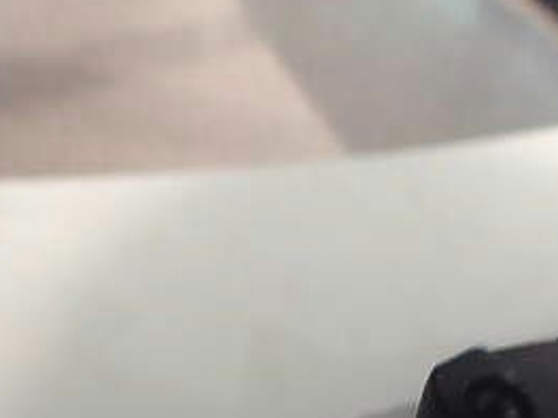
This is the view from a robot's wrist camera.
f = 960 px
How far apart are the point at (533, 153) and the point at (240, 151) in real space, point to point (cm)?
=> Straight line: 109.7 centimeters.
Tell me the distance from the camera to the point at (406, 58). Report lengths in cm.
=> Estimated at 200.2 centimeters.
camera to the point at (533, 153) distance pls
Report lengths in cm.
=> About 60.3 centimeters from the camera.
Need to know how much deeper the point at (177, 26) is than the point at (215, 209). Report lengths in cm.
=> That's about 144.4 centimeters.
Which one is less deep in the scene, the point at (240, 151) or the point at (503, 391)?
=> The point at (503, 391) is closer.
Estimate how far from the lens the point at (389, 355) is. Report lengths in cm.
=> I'd say 46.1 centimeters.
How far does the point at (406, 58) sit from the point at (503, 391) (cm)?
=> Looks like 165.7 centimeters.
